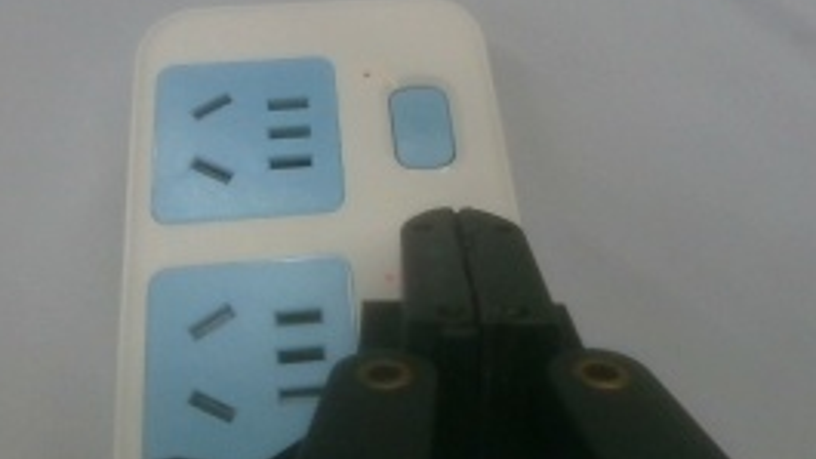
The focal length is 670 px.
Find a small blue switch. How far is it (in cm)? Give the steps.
Pixel: (417, 106)
Edge pixels: (392, 127), (451, 127)
Apparent span = 451 − 392 = 59 px
Actual span ≈ 1.1 cm
Distance from the camera = focal length × actual span / apparent span = 670 × 1.1 / 59 = 12.5 cm
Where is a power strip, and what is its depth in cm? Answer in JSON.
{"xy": [318, 130], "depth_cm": 12.7}
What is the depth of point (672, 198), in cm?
15.8
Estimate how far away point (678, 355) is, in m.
0.14
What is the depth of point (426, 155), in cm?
12.6
